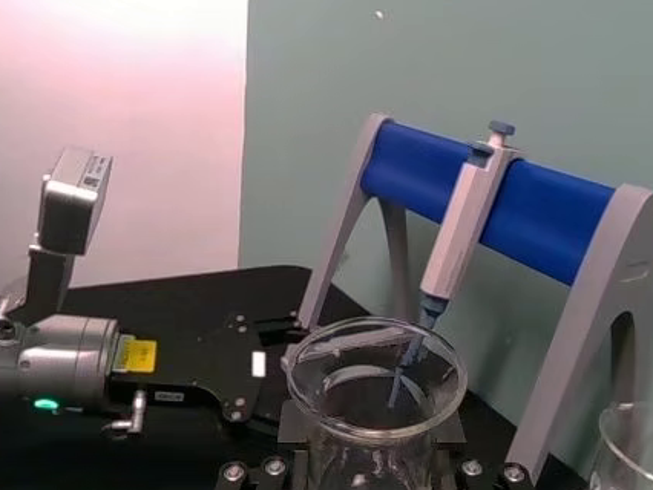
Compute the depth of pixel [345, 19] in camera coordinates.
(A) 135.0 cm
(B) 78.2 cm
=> B
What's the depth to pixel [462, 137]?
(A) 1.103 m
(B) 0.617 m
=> B
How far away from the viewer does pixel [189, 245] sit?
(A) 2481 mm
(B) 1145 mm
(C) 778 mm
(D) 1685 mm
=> B
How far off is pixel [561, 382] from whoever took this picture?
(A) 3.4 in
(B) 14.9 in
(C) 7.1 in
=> B
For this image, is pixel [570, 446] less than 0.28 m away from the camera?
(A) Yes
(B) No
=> B
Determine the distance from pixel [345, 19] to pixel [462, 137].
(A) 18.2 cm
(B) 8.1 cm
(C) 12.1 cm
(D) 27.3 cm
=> D
